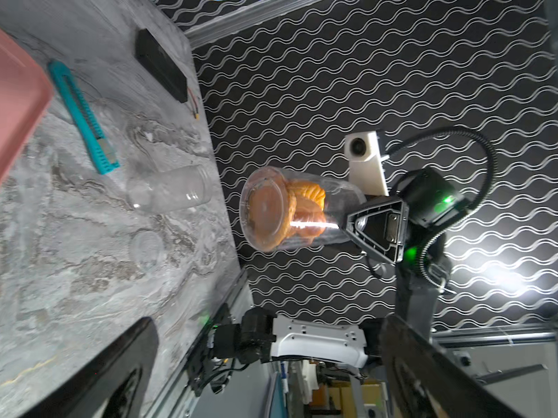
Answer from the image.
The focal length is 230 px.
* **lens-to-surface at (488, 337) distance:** 69.5 cm
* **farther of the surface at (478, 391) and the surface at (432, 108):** The surface at (432, 108)
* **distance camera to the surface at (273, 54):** 70.4 cm
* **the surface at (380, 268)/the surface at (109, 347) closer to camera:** The surface at (109, 347)
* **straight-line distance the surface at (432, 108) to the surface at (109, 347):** 80.6 cm
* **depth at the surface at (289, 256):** 79.0 cm
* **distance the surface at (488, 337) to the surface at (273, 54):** 98.8 cm
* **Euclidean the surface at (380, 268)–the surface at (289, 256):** 50.1 cm
